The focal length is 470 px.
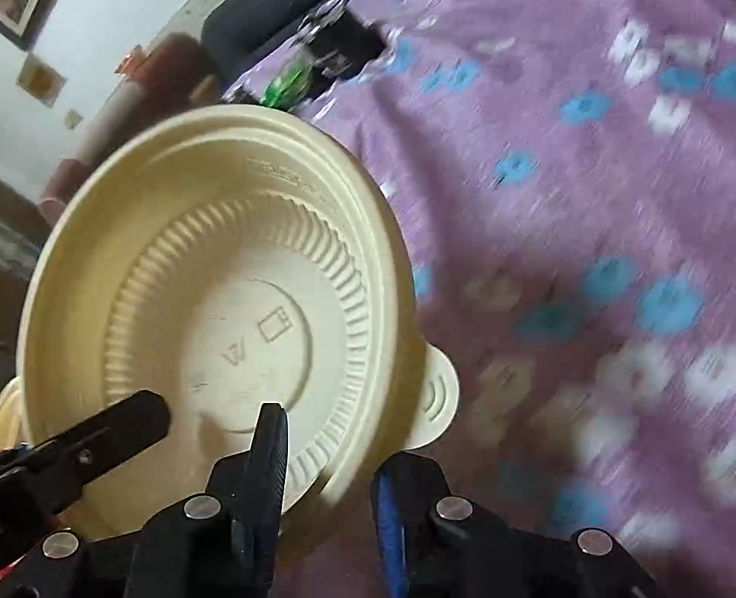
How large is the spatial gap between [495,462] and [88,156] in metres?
1.559

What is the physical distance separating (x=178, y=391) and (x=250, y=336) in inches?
1.49

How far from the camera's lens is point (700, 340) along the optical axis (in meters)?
0.116

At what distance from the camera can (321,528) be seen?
0.097m

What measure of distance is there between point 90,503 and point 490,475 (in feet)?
0.441

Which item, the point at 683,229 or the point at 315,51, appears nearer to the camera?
the point at 683,229

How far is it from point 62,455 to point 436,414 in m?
0.102

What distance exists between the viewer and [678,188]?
14.3 centimetres

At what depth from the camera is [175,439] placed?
160mm

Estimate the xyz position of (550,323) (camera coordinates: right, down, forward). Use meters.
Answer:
(0.064, 0.008, 0.155)

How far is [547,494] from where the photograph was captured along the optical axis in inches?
4.89

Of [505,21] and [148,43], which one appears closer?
[505,21]

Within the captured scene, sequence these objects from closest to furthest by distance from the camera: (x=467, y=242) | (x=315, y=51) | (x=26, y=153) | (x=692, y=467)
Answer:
1. (x=692, y=467)
2. (x=467, y=242)
3. (x=315, y=51)
4. (x=26, y=153)

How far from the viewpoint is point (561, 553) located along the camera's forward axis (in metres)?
0.070

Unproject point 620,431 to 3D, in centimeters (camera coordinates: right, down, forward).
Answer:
(7.5, 3.8, 12.0)

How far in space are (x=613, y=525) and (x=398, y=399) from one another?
2.97 inches

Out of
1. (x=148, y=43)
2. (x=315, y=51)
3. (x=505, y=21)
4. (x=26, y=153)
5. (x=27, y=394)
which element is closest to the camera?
(x=27, y=394)

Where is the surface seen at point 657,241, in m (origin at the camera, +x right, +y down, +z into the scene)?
(0.102, -0.019, 0.141)

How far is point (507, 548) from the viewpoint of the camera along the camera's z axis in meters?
0.067

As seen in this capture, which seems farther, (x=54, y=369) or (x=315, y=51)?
(x=315, y=51)

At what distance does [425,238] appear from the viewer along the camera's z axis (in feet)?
0.717

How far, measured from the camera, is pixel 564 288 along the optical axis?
0.520 feet

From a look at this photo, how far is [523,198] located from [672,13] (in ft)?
0.477
